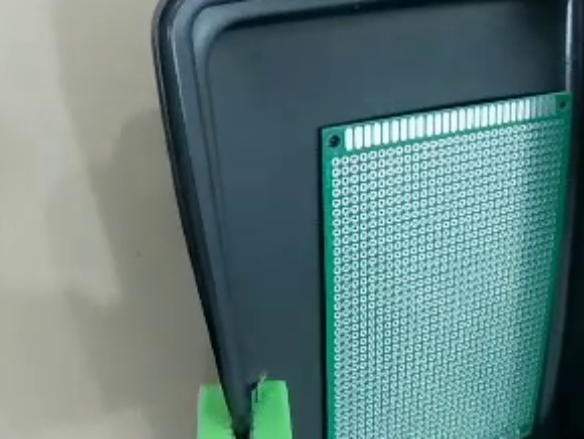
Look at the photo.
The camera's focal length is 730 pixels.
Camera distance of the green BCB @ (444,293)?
17.5 cm
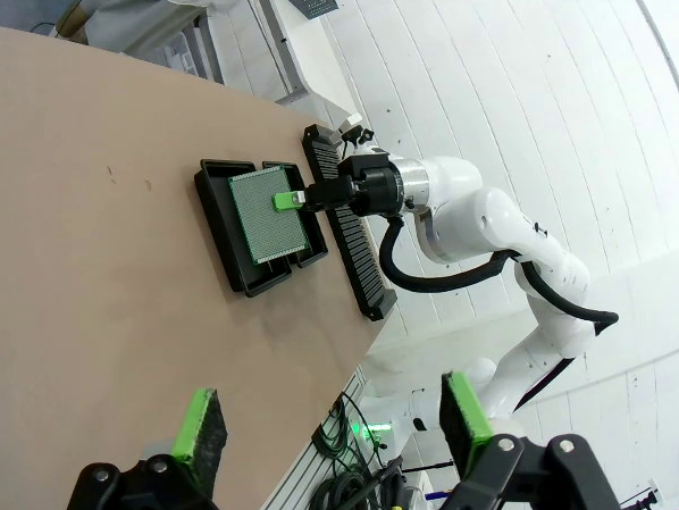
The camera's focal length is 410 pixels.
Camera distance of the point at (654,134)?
161.0 cm
